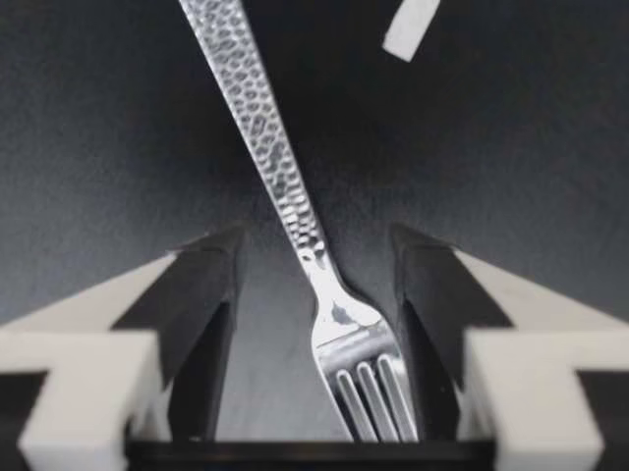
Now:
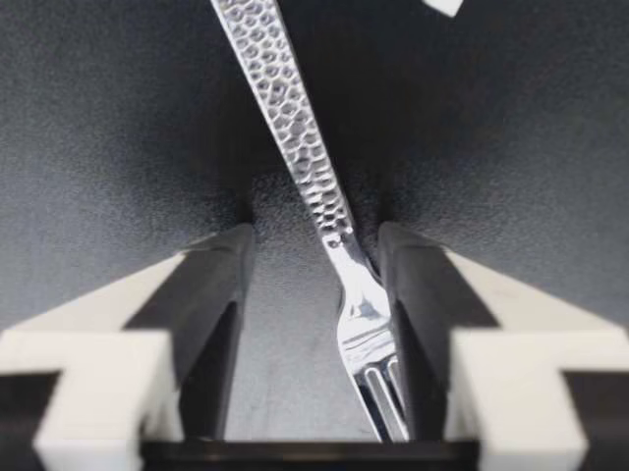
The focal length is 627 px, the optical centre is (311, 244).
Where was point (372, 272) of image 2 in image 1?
[343, 284]
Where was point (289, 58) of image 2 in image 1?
[268, 95]
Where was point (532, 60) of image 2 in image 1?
[478, 98]
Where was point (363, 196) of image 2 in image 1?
[333, 216]
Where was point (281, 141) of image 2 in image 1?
[261, 167]
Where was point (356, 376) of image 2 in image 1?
[329, 379]
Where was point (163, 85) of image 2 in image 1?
[158, 118]
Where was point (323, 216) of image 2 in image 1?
[298, 234]
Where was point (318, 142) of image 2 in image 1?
[294, 169]
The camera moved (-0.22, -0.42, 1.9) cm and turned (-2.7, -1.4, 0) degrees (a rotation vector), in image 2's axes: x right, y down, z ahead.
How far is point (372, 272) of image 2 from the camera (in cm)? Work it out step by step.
Match in image 1: (343, 284)
Lens distortion: small
Without the rotation = (343, 284) rotated by (2.7, 1.4, 0) degrees = (358, 254)
Parallax in y = 254 - 272 = -18 px
Pixels from centre = 254 - 244 = 10 px
Depth = (focal length × move down - pixels from centre × move ahead) / parallax = (627 × (-0.42) - 10 × 1.9) / (-18) = (-263.34 - 19) / (-18) = -282.34 / (-18) = 15.7 cm
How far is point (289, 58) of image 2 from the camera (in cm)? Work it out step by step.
Match in image 1: (268, 95)
Lens distortion: small
Without the rotation = (268, 95) rotated by (2.7, 1.4, 0) degrees = (283, 64)
Parallax in x = 283 - 289 = -6 px, too small to triangulate
Depth ≈ 13.6 cm
